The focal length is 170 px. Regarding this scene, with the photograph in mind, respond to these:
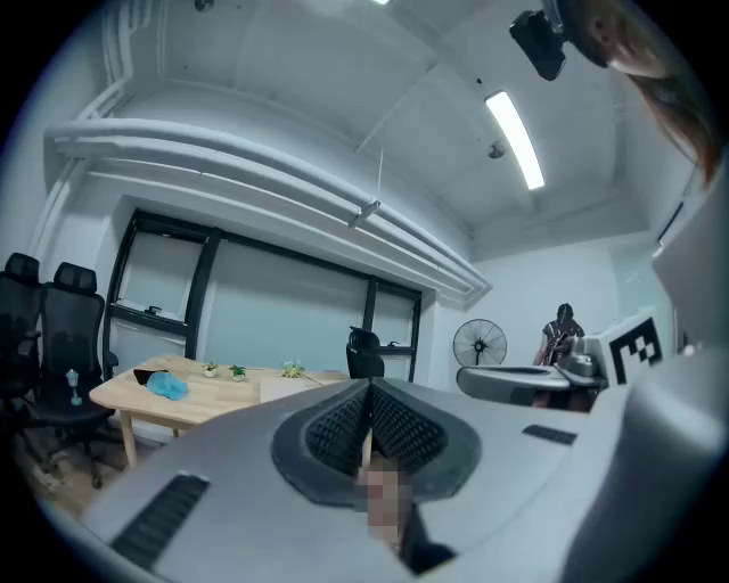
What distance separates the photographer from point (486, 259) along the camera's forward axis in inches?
100.57

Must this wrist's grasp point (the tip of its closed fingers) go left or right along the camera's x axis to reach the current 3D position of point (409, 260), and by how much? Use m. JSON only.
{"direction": "right", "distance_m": 0.494}

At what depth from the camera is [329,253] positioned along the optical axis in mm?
1530

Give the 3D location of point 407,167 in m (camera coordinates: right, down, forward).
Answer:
(0.546, -1.685, 1.984)

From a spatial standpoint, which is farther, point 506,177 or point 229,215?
point 506,177

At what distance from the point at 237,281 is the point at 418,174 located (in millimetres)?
2546

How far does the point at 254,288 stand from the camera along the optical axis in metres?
1.407

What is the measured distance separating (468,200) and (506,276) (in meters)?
1.333

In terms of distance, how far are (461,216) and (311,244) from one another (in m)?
2.712

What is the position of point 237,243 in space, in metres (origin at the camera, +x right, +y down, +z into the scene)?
(-1.189, -0.456, 1.328)

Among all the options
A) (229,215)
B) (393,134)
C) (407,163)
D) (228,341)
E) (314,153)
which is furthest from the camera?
(407,163)

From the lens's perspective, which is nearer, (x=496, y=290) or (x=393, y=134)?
(x=393, y=134)

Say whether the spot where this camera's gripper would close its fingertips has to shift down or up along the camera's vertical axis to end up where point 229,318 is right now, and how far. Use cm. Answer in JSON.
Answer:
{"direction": "down", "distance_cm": 17.3}

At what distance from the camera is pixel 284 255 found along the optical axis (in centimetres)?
154.1

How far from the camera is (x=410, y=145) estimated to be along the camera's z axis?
1.645 m

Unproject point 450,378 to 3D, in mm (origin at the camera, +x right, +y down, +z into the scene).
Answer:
(1275, 1315, 2298)

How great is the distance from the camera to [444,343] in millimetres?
2311

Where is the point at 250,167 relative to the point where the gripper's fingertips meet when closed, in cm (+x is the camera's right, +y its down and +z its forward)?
(-75.5, -85.3, 71.7)

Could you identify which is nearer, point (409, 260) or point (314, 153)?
point (314, 153)

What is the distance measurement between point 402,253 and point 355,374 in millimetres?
1319

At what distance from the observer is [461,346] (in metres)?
2.286

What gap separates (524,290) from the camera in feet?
6.452

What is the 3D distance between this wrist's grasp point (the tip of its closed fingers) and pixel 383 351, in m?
2.021

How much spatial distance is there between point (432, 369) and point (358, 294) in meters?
1.414

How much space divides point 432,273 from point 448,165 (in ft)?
4.848

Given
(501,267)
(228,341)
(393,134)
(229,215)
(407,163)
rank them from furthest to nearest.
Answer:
(501,267) → (407,163) → (393,134) → (228,341) → (229,215)

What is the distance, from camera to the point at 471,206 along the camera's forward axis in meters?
2.424
